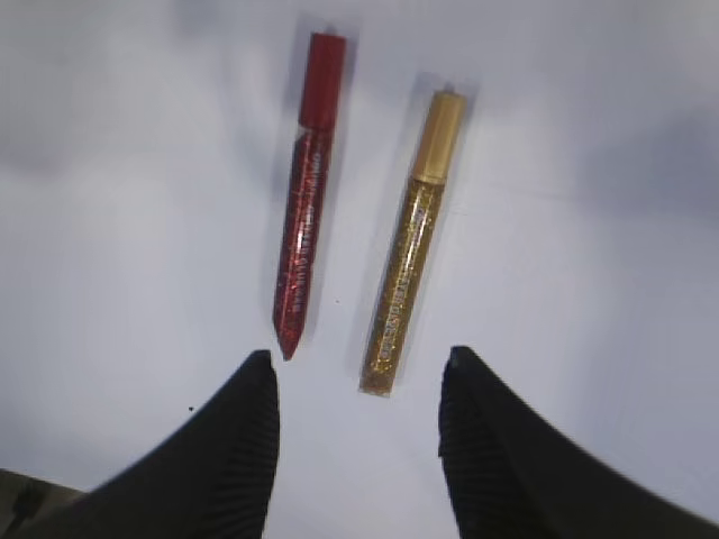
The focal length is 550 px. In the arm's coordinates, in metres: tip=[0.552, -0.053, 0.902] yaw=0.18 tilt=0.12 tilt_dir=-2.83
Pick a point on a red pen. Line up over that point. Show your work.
Red pen: at (305, 262)
Spot straight below the gripper: (384, 196)
Gap right in the image ≈ -0.030 m
Gap up in the image ≈ -0.024 m
Image right, in the arm's axes = (cos(yaw), sin(yaw)) = (cos(0.18), sin(0.18)) = (0.984, 0.179)
Image up, in the arm's axes = (-sin(yaw), cos(yaw)) = (-0.179, 0.984)
Move = gap right * image right + gap up * image up = -0.030 * (0.984, 0.179) + (-0.024) * (-0.179, 0.984) = (-0.025, -0.029) m
New position = tip + move = (0.552, -0.053) + (-0.025, -0.029) = (0.527, -0.082) m
Length of the move = sqrt((-0.025)^2 + (-0.029)^2) = 0.038 m
Lined up before moving (within 0.02 m)? 0.038 >= 0.02, so no
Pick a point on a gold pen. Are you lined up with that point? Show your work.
Gold pen: at (412, 246)
Spot straight below the gripper: (384, 196)
Gap right in the image ≈ 0.013 m
Gap up in the image ≈ -0.014 m
Image right, in the arm's axes = (cos(yaw), sin(yaw)) = (cos(0.18), sin(0.18)) = (0.984, 0.179)
Image up, in the arm's axes = (-sin(yaw), cos(yaw)) = (-0.179, 0.984)
Move = gap right * image right + gap up * image up = 0.013 * (0.984, 0.179) + (-0.014) * (-0.179, 0.984) = (0.015, -0.011) m
New position = tip + move = (0.552, -0.053) + (0.015, -0.011) = (0.567, -0.064) m
Length of the move = sqrt(0.015^2 + (-0.011)^2) = 0.019 m
Lined up (within 0.02 m)? 0.019 < 0.02, so yes
